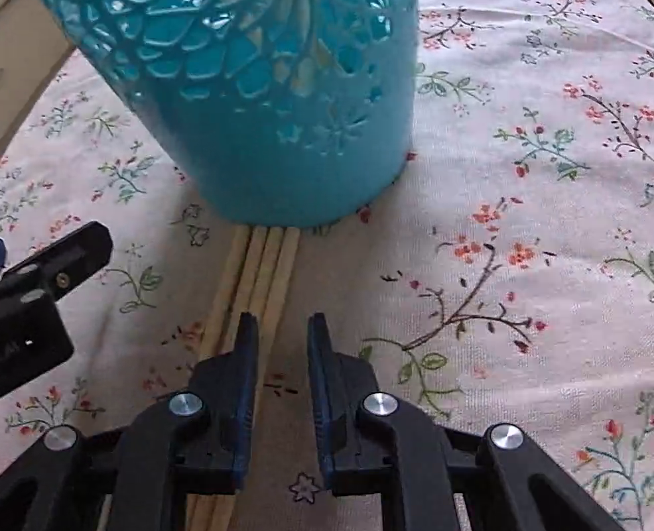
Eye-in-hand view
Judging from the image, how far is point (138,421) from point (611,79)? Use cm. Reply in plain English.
Taking depth into account, point (138,421) and point (611,79) are 24.6 cm apart.
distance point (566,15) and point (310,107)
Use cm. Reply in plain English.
The distance separating point (566,15) and point (310,107) is roughly 21.4 cm.
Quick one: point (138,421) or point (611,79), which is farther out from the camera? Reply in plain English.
In this photo, of point (611,79) and point (138,421), the more distant one is point (611,79).
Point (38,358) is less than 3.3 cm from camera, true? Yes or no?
no
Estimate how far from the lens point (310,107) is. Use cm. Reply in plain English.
In camera coordinates, point (310,107) has a depth of 10.3 cm.
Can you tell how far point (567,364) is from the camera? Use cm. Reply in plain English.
Point (567,364) appears at a camera distance of 11.0 cm.
